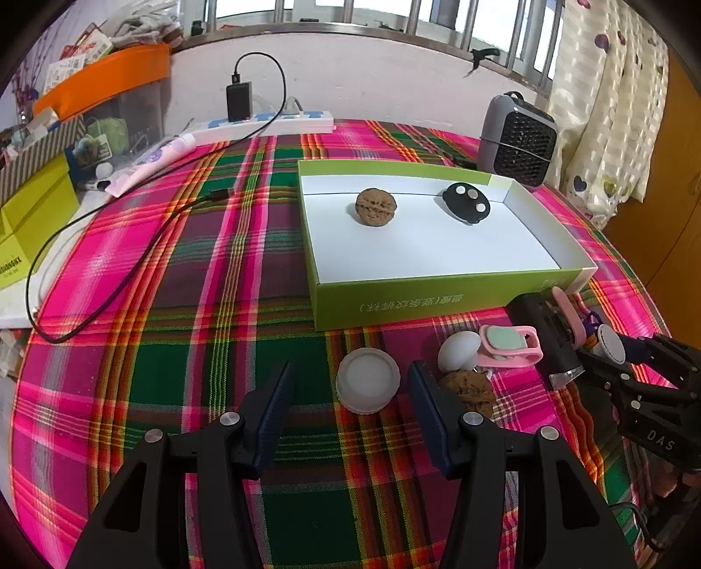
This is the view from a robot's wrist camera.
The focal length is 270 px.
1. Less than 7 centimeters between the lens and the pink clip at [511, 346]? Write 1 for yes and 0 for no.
0
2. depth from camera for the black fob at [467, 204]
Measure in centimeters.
about 21.8 centimeters
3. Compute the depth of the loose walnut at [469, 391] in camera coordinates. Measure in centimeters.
about 10.4 centimeters
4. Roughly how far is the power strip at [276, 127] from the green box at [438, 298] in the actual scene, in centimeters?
about 36.8 centimeters
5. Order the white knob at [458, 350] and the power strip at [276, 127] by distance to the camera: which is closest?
the white knob
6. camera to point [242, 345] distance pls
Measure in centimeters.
about 13.1 centimeters
